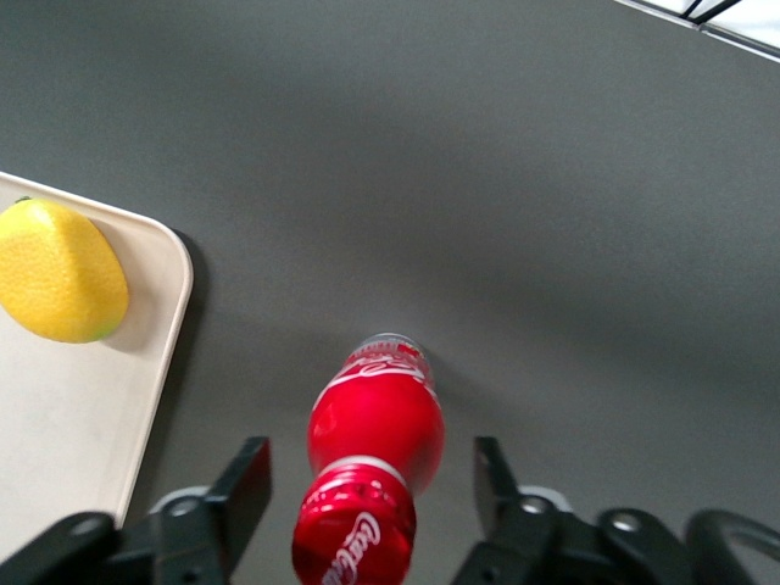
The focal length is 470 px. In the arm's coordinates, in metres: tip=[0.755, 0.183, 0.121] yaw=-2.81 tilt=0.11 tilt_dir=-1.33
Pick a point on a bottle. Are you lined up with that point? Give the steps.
Bottle: pixel (371, 469)
Going straight down, the gripper lands at: (366, 454)
Error right in the picture ≈ 0.004 m
Error up in the picture ≈ 0.012 m (as if seen from straight overhead; perspective puts the point's pixel below the landing spot)
Picture right, in the arm's axes = (cos(yaw), sin(yaw)) = (cos(-2.81), sin(-2.81)) = (-0.946, -0.326)
Picture up, in the arm's axes = (-sin(yaw), cos(yaw)) = (0.326, -0.946)
Move = error right × picture right + error up × picture up = 0.004 × (-0.946, -0.326) + 0.012 × (0.326, -0.946) = (0.000, -0.013) m
Target = tip + move = (0.755, 0.183) + (0.000, -0.013) = (0.755, 0.170) m
Length of the move = √(0.000² + (-0.013)²) = 0.013 m
Lined up (within 0.02 m)? 0.013 < 0.02, so yes
